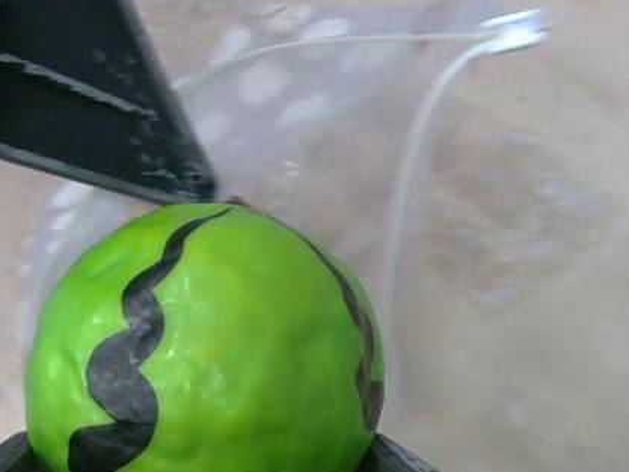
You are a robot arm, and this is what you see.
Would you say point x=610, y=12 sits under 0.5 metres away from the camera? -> Yes
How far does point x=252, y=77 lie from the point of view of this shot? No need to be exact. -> 44 centimetres
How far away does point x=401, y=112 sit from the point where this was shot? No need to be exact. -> 39 centimetres
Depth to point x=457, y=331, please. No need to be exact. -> 33 centimetres
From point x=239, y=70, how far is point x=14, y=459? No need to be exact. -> 37 centimetres
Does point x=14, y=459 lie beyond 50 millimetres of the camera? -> Yes
